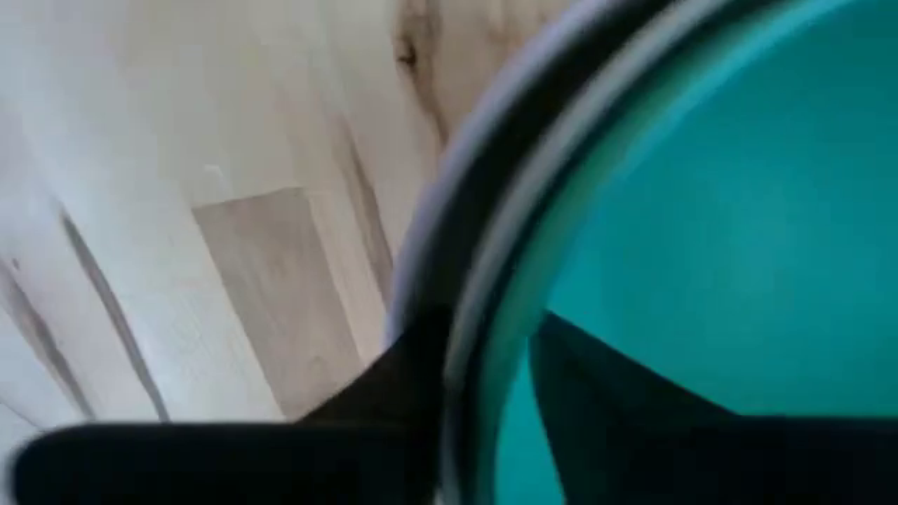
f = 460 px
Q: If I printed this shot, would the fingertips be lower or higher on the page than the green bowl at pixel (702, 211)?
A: Lower.
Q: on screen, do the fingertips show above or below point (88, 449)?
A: Above.
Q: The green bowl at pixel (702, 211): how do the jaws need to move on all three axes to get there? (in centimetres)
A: 6.5 centimeters to the right, 2.0 centimeters up, 3.5 centimeters forward.
